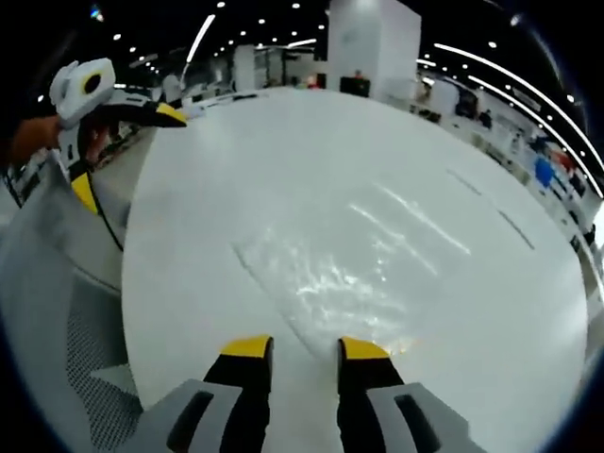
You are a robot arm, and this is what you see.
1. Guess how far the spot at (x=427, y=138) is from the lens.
about 19.3 inches
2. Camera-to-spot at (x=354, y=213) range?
about 8.5 inches
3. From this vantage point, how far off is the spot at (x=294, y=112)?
about 21.7 inches
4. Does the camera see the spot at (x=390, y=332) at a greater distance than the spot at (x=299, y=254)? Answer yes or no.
no
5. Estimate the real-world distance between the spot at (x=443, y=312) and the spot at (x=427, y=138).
about 23.7 inches
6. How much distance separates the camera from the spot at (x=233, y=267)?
about 6.6 inches
